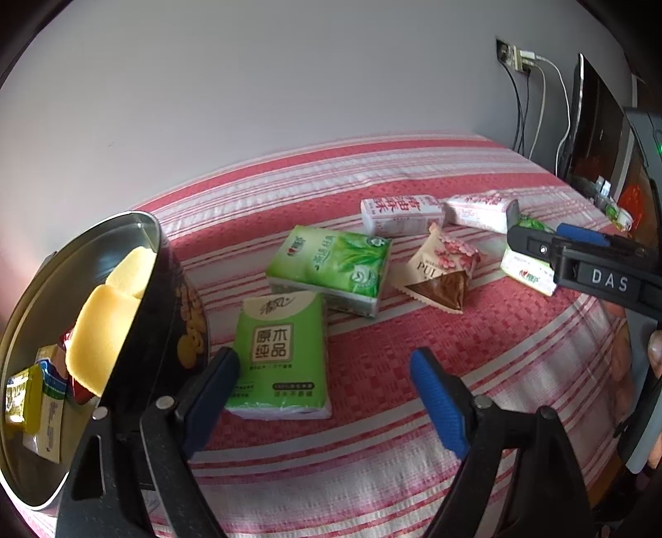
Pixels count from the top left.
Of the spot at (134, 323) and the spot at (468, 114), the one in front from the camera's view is the spot at (134, 323).
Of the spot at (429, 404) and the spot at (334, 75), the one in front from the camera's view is the spot at (429, 404).
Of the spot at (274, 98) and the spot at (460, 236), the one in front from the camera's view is the spot at (460, 236).
